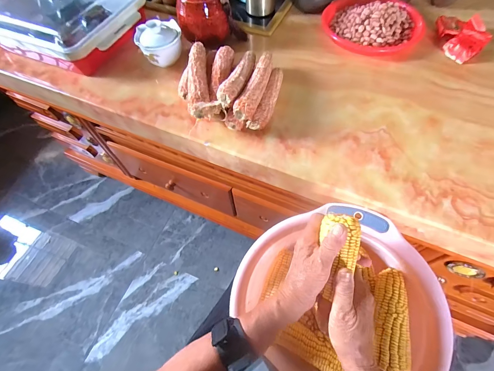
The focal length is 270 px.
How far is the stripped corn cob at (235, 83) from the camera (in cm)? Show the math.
Edge pixels: (254, 53), (220, 103)
Physical size ~ 10.3 cm
Apparent size = sqrt((254 - 220)**2 + (103 - 53)**2) = 60 px
Distance = focal length * physical size / apparent size = 270 * 10.3 / 60 = 46.4 cm
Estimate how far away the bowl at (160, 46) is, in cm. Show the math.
Edge pixels: (157, 19), (157, 66)
Physical size ~ 9.1 cm
Apparent size = 66 - 19 = 47 px
Distance = focal length * physical size / apparent size = 270 * 9.1 / 47 = 52.3 cm
